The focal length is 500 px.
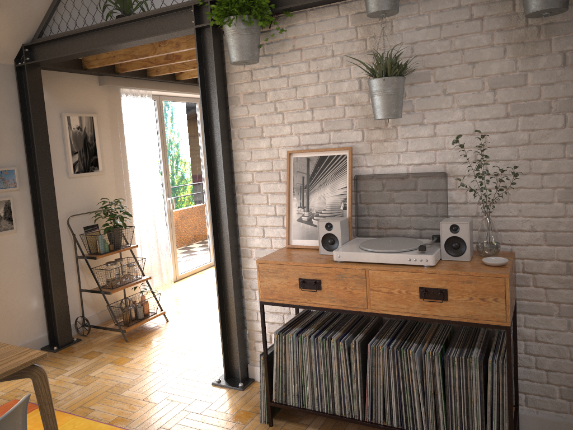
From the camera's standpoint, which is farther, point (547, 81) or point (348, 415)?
point (348, 415)

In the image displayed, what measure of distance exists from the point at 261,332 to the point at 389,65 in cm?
191

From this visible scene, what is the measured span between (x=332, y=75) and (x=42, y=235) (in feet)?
9.39

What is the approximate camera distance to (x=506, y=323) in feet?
7.03

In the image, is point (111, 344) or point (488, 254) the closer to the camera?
point (488, 254)

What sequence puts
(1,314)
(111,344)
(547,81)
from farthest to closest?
(111,344) > (1,314) > (547,81)

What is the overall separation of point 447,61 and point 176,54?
2.70m

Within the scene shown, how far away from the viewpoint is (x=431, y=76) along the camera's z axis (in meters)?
2.60

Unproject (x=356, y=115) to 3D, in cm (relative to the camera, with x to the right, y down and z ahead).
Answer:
(40, -44, 282)

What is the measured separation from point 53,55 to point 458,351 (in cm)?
353

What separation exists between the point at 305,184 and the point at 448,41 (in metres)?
1.10

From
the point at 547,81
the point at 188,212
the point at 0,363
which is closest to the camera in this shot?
the point at 0,363

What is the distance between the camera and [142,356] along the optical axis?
3.90 meters

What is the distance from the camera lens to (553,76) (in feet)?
7.69

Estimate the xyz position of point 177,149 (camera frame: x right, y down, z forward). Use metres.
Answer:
(-1.35, -0.55, 6.14)

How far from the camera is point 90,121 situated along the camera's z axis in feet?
15.3

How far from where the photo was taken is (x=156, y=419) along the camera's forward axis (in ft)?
9.74

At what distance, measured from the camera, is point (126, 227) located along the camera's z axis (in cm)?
457

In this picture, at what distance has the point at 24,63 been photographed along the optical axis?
394 cm

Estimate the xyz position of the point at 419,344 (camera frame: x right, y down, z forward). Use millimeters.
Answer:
(658, 746, 2454)

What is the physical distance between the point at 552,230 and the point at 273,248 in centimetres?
159

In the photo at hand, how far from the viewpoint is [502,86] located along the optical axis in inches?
96.5

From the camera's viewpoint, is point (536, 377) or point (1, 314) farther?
point (1, 314)
